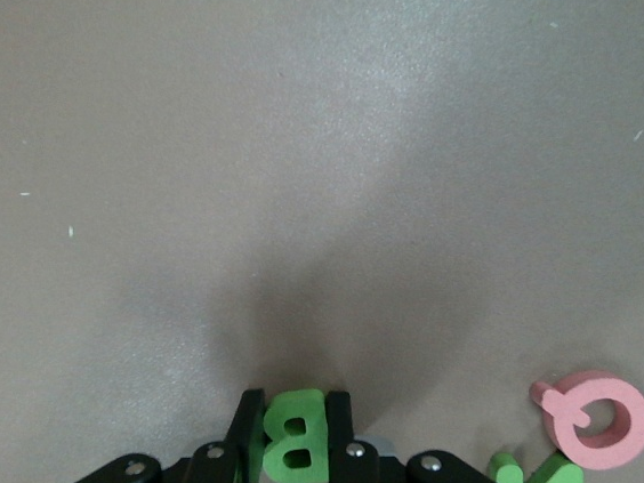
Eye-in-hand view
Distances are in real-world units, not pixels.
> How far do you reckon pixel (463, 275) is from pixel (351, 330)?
I get 1.7 in.
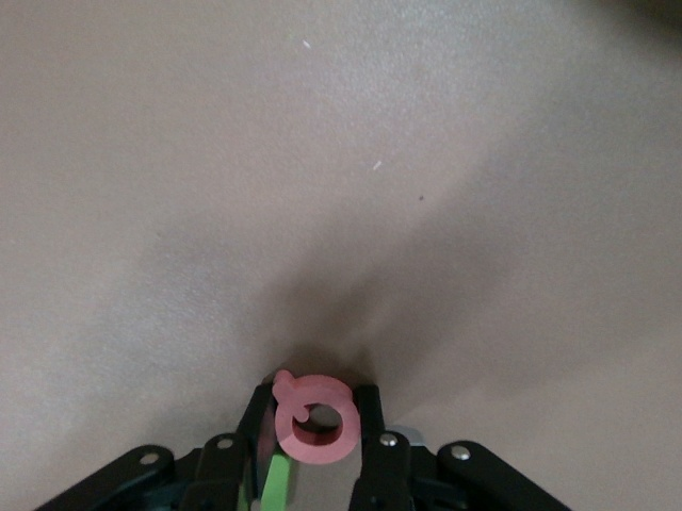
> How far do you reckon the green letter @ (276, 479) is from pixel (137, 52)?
I get 6.3 in.
